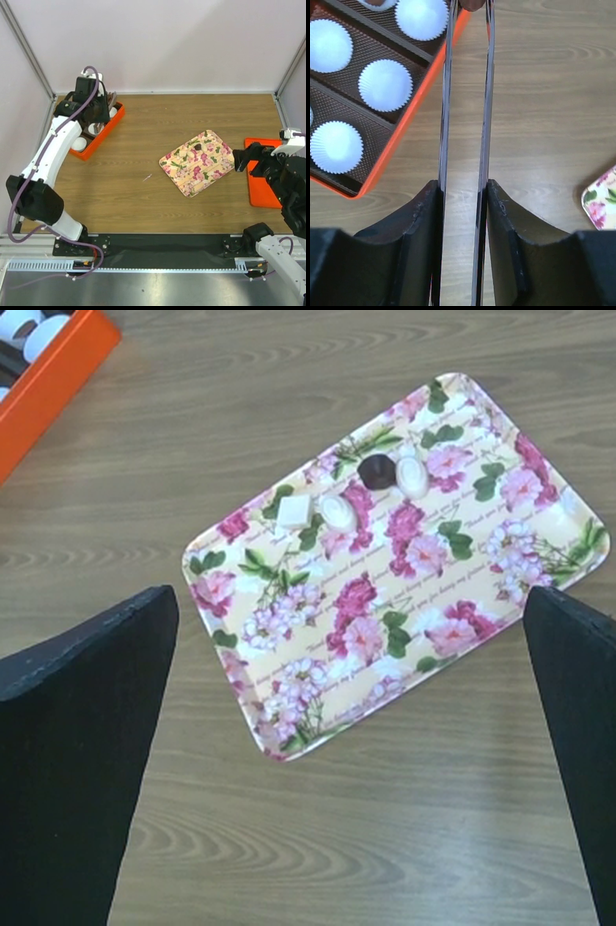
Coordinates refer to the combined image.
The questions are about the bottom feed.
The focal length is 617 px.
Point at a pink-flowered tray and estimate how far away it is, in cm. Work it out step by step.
Location: (308, 675)
Edges: (222, 664), (543, 456)
Size in pixels = sqrt((543 - 222)^2 + (664 - 456)^2) = 382 px
Physical size: about 29.8 cm
Distance = focal length * physical size / size in pixels = 617 * 29.8 / 382 = 48.1 cm
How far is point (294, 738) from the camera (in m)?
0.46
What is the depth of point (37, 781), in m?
0.09
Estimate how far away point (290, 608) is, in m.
0.50
